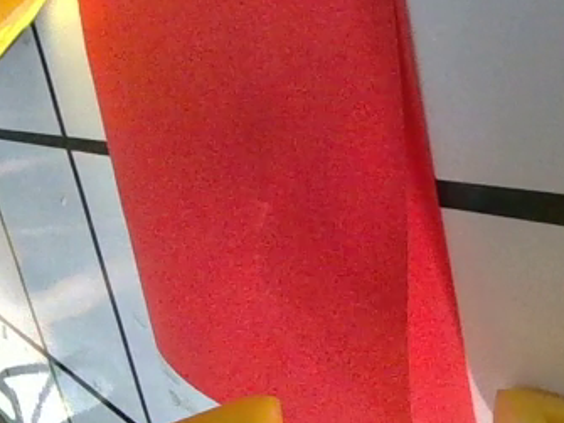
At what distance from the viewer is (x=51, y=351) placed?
0.971 ft

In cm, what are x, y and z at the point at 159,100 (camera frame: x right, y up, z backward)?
(-2.5, 2.3, -14.0)

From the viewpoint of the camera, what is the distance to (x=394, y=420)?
0.113m

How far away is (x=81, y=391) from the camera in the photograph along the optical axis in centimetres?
28.0

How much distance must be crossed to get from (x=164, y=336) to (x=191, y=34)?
92 mm

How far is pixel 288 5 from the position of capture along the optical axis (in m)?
0.099

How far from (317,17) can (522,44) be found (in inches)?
1.34

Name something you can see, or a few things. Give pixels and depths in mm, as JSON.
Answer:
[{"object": "paper", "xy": [238, 108], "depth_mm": 118}]

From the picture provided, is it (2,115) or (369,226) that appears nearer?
(369,226)

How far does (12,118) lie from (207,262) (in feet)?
0.384

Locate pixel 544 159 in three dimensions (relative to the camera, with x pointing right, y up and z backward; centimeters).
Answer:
(3.0, 0.6, -7.3)

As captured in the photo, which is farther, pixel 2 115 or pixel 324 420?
pixel 2 115

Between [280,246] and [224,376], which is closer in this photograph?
[280,246]

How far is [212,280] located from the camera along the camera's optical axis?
0.486 feet

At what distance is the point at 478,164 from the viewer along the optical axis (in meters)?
0.081

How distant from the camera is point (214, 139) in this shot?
0.418 ft

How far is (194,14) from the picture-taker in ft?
0.392

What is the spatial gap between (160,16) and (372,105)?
5.6 cm
